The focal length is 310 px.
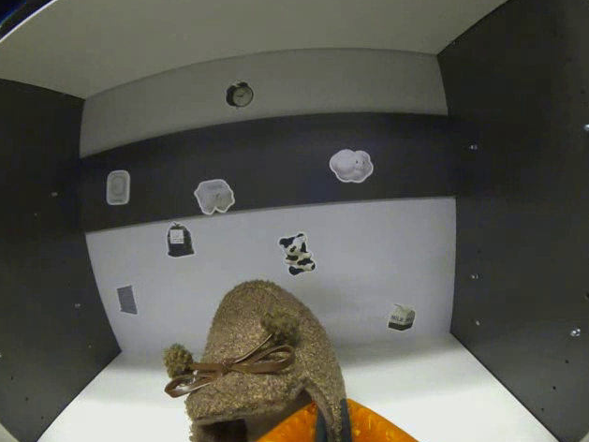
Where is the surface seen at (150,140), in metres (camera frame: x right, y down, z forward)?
(-0.195, -0.127, 0.360)

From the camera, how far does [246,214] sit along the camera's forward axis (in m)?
0.368

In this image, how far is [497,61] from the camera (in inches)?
7.93

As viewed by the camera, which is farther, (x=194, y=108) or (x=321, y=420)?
(x=194, y=108)

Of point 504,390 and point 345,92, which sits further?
point 345,92

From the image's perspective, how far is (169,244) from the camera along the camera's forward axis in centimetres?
37.5

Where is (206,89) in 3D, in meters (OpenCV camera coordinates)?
(-0.119, -0.200, 0.351)

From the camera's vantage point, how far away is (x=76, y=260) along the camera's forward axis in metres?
0.348

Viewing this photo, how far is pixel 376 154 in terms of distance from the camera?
1.163 feet

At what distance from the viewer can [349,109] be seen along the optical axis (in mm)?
349

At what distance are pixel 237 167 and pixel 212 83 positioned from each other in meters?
0.139

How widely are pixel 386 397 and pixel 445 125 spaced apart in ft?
1.262

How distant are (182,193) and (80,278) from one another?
0.213 meters

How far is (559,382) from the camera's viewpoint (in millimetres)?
135

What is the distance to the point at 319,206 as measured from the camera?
364mm

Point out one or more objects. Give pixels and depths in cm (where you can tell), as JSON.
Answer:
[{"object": "brown shoe", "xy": [260, 363]}, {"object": "cabinet", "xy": [551, 223], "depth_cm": 17.4}]

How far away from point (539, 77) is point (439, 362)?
0.373 m

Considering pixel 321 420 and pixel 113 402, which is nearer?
pixel 321 420
